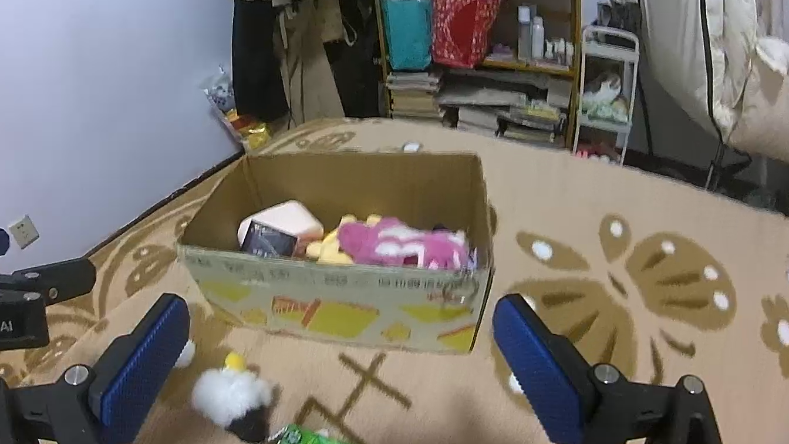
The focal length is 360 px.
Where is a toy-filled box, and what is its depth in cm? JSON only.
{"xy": [343, 308], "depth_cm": 26.4}
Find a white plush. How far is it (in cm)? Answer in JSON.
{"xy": [225, 393], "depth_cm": 22.2}
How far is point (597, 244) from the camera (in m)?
0.338
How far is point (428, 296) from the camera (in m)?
0.233
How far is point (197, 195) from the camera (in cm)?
56.8
